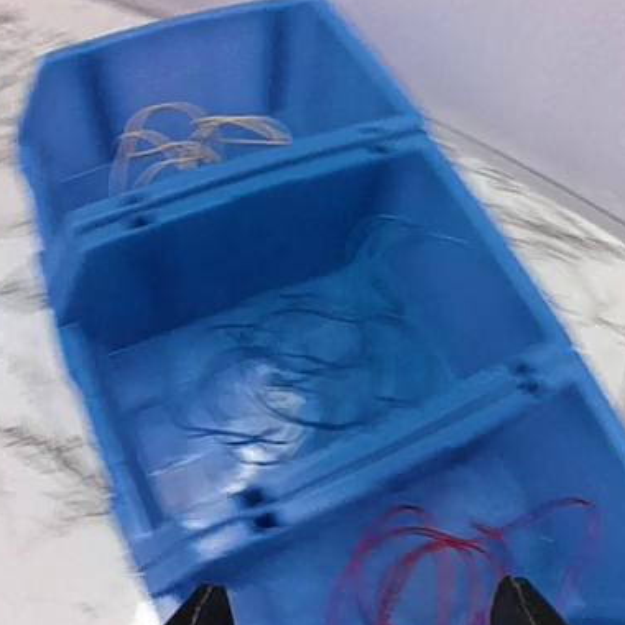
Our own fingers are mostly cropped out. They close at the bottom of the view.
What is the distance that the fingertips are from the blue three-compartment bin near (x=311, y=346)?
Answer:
10.8 inches
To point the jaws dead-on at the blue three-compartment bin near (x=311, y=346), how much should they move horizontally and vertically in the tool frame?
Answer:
left by 1.1 inches / down by 3.3 inches
